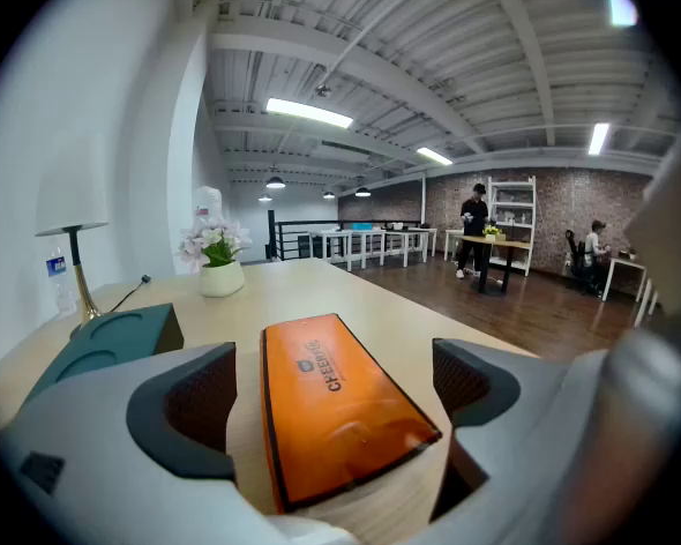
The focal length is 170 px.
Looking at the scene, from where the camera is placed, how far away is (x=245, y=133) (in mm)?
2155

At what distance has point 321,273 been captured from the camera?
58.7 centimetres

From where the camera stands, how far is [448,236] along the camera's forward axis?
3.367 meters

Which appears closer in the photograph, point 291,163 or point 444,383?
point 444,383

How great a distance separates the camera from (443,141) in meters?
2.468

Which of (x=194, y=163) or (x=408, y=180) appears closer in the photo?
(x=194, y=163)

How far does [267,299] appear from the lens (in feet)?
1.270

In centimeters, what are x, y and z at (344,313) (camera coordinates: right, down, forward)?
(0.8, 8.0, 33.2)

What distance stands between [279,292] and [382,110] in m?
2.969

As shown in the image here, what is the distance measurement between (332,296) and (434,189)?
441.2cm

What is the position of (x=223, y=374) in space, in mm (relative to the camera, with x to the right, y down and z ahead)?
(-65, 58, 79)

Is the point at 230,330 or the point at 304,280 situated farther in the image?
the point at 304,280

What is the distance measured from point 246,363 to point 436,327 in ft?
0.980

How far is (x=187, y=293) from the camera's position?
392 millimetres

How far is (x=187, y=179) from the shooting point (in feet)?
2.760

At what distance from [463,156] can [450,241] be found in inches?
77.71

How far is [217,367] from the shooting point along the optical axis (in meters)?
0.075

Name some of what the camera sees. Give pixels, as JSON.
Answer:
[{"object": "dark teal box", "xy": [110, 345]}, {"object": "orange tissue pack", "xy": [335, 403]}]
